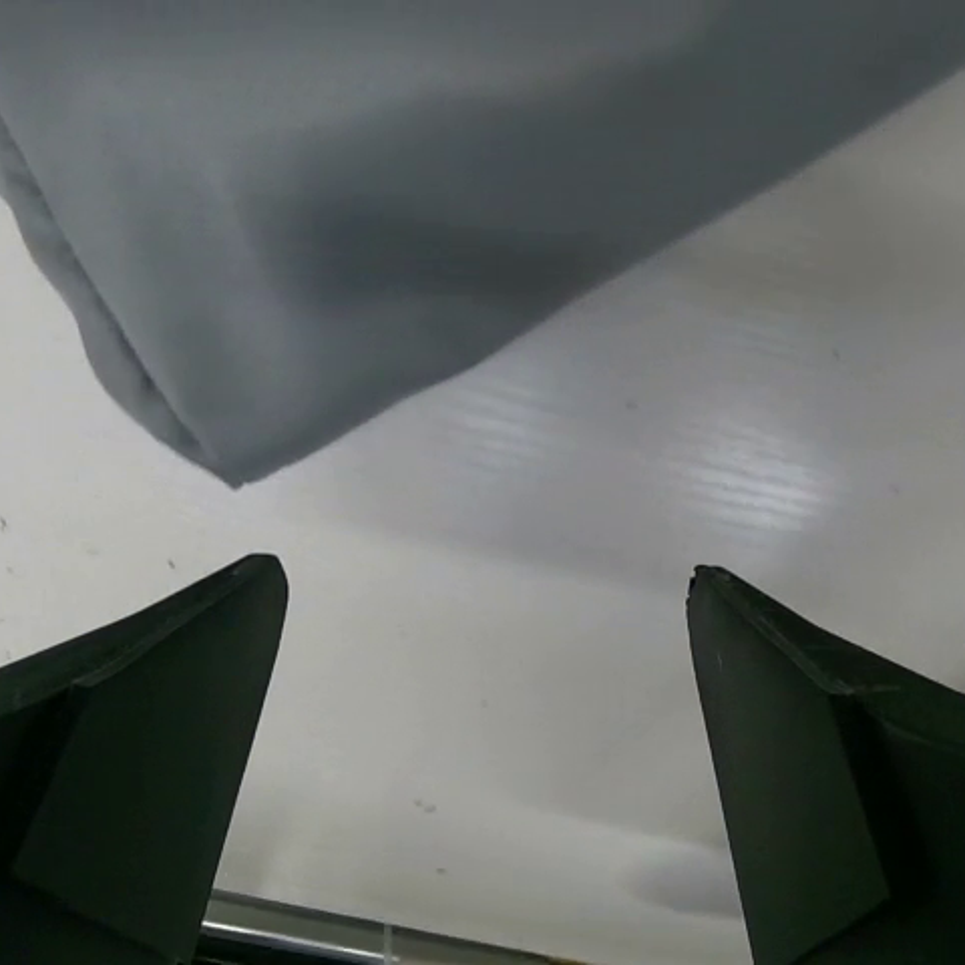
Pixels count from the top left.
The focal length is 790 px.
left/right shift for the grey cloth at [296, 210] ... left 4.6 centimetres
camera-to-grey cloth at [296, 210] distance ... 18.2 centimetres
